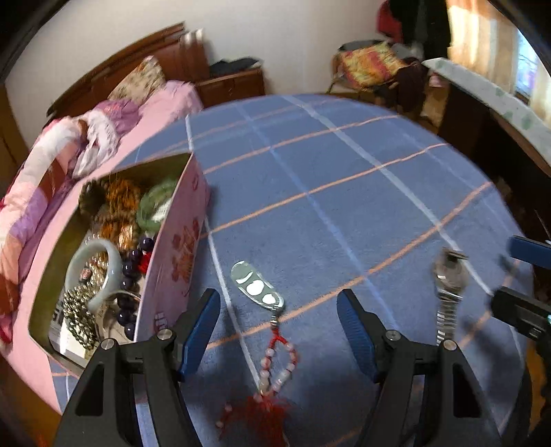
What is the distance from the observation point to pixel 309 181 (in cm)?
19.8

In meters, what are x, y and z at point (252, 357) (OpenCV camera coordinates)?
(-0.015, 0.073, 0.114)

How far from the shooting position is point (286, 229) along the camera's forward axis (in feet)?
0.550

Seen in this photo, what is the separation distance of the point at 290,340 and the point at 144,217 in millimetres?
176

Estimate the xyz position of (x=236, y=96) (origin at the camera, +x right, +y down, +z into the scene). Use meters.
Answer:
(-0.320, -1.095, 1.358)

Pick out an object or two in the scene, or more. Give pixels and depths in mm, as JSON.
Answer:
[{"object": "red beaded tassel", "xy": [257, 287], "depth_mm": 138}, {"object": "blue checked tablecloth", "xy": [327, 179], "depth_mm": 197}, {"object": "pink tin box", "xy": [179, 261], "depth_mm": 138}]

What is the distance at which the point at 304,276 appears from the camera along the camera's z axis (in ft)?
0.471

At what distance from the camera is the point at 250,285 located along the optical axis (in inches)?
5.49

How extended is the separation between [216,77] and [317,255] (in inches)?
68.82

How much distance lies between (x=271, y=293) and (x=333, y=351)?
0.180 feet

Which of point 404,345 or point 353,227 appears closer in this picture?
point 404,345

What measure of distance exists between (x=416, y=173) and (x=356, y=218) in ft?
0.350

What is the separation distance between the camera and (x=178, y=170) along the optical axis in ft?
0.615

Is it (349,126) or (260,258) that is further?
(349,126)

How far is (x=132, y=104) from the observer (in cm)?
82.0

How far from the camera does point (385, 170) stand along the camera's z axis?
199 millimetres

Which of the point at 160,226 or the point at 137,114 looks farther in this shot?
the point at 137,114

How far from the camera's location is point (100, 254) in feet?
0.495
